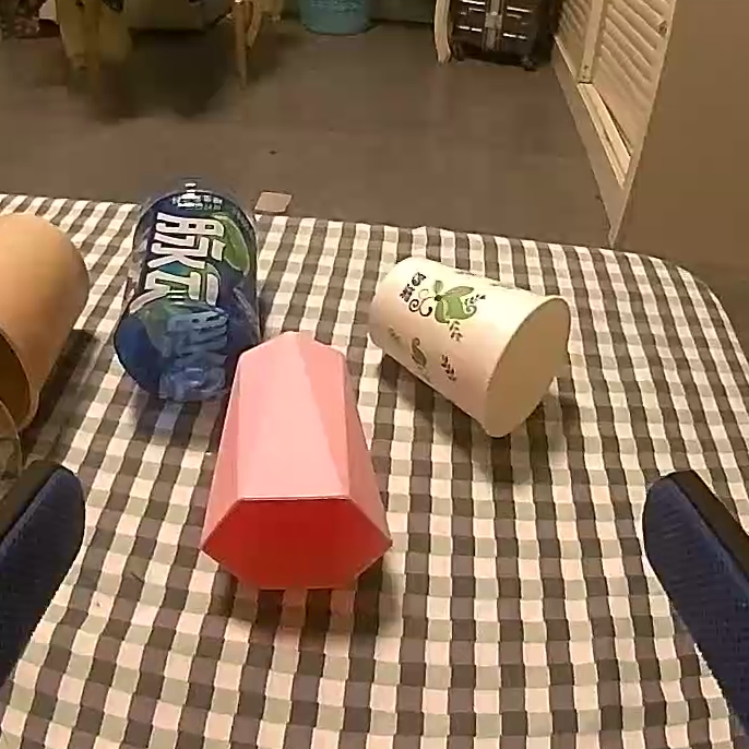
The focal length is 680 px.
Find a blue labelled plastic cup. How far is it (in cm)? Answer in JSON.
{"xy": [186, 295], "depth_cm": 28.8}
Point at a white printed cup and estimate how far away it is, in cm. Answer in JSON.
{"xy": [470, 339], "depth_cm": 29.0}
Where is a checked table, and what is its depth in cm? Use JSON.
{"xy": [367, 721], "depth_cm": 20.1}
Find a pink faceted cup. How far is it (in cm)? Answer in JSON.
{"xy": [296, 472], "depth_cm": 22.2}
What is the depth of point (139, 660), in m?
0.211
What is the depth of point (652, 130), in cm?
119.1
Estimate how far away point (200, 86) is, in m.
2.009
